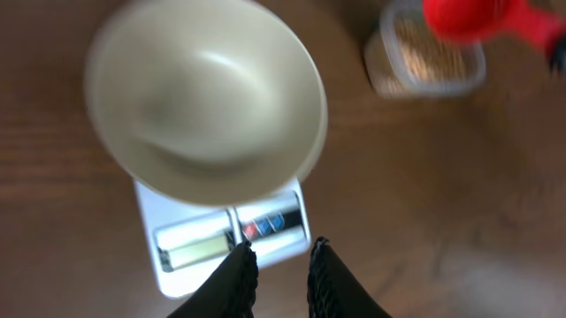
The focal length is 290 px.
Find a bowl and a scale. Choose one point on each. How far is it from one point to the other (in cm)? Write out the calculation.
Bowl: pixel (205, 88), depth ≈ 26.6 cm
Scale: pixel (193, 232), depth ≈ 25.8 cm
Difference in the image plane ≈ 13.2 cm
Depth difference = 26.6 - 25.8 = 0.8 cm
Distance = sqrt(difference in the image plane^2 + depth difference^2) = sqrt(13.2^2 + 0.8^2) = 13.2 cm
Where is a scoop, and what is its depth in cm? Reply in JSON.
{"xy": [466, 21], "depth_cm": 22.1}
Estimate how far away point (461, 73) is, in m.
0.394
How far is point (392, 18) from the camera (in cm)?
33.3
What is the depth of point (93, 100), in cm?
17.4
